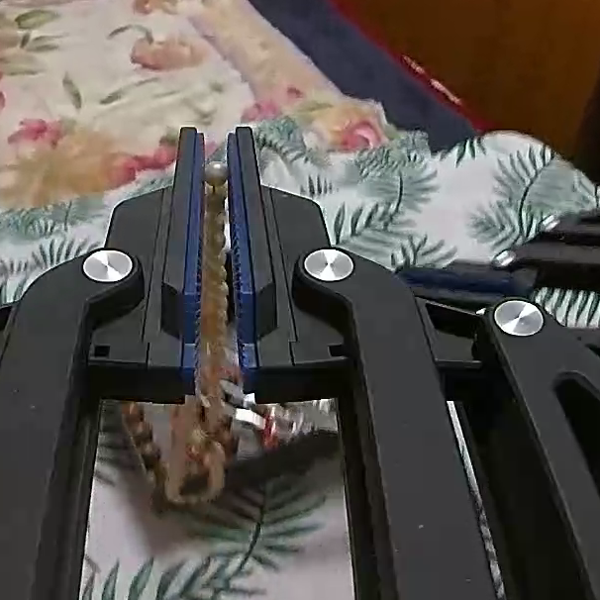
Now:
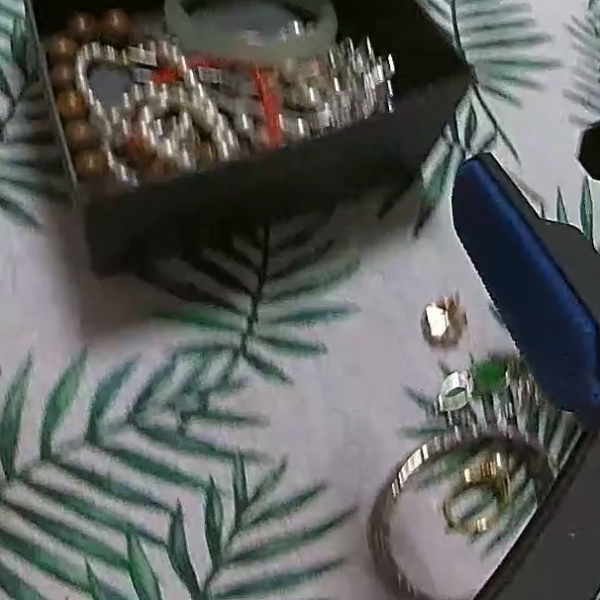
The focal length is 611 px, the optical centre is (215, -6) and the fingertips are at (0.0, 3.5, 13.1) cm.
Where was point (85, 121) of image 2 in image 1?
[140, 418]
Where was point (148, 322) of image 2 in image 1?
[189, 539]
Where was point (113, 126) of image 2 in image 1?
[165, 429]
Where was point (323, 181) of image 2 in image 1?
[302, 453]
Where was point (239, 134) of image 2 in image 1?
[249, 440]
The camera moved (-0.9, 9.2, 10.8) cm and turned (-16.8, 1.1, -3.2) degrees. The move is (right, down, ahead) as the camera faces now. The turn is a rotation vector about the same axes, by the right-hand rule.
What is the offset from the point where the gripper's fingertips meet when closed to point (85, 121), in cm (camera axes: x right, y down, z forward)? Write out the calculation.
In image 1: (140, 418)
Lens distortion: too large to triangulate
Depth by eye ≈ 20.7 cm
Right of the camera ≈ -4.6 cm
Down from the camera ≈ 4.4 cm
From the fingertips = (right, down, depth) − fingertips = (-4.6, 4.4, 20.7) − (0.0, 3.5, 13.1) = (-4.6, 0.9, 7.6) cm
Between the fingers? no
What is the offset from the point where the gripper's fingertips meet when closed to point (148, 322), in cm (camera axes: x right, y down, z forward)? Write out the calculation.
In image 1: (189, 539)
Lens distortion: too large to triangulate
Depth by eye ≈ 16.7 cm
Right of the camera ≈ -2.1 cm
Down from the camera ≈ 10.0 cm
From the fingertips = (right, down, depth) − fingertips = (-2.1, 10.0, 16.7) − (0.0, 3.5, 13.1) = (-2.1, 6.5, 3.6) cm
Between the fingers? no
